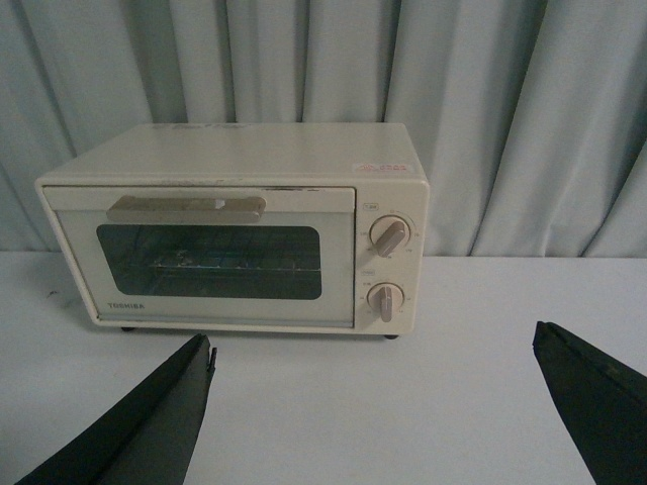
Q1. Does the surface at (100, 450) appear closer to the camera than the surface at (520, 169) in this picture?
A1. Yep.

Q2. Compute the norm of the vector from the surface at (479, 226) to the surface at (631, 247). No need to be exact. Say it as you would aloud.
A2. Twenty-four centimetres.

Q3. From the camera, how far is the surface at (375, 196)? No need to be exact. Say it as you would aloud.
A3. Thirty-five centimetres.

